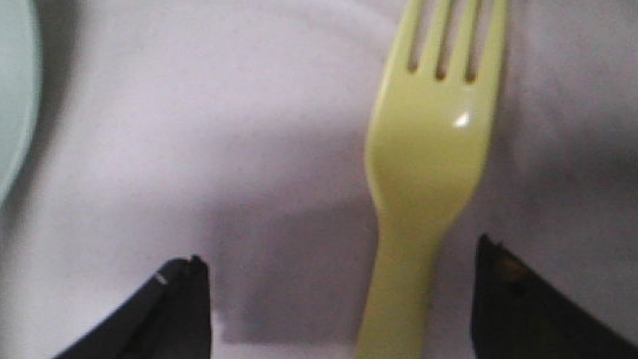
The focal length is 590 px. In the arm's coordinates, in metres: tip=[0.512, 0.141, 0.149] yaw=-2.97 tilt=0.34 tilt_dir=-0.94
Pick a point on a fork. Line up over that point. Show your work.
Fork: pixel (429, 130)
Going straight down, the gripper lands at: (354, 270)
Error right in the image ≈ 0.018 m
Error up in the image ≈ 0.032 m
Image right, in the arm's axes = (cos(yaw), sin(yaw)) = (cos(-2.97), sin(-2.97)) = (-0.985, -0.171)
Image up, in the arm's axes = (-sin(yaw), cos(yaw)) = (0.171, -0.985)
Move = error right · image right + error up · image up = 0.018 · (-0.985, -0.171) + 0.032 · (0.171, -0.985) = (-0.012, -0.035) m
Target = tip + move = (0.512, 0.141) + (-0.012, -0.035) = (0.500, 0.106) m
Distance to move = √((-0.012)² + (-0.035)²) = 0.037 m
Lined up to begin with (within 0.02 m)? 0.037 ≥ 0.02, so no
